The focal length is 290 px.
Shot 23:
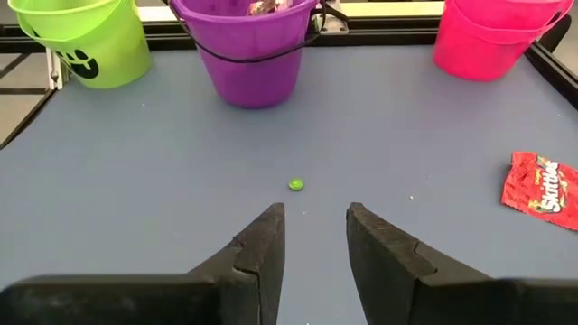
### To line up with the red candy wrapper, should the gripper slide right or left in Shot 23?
Right.

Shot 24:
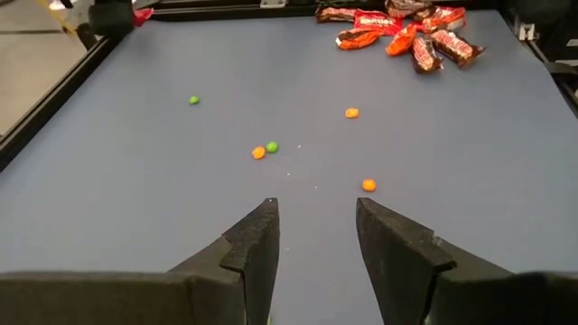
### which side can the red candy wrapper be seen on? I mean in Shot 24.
Right.

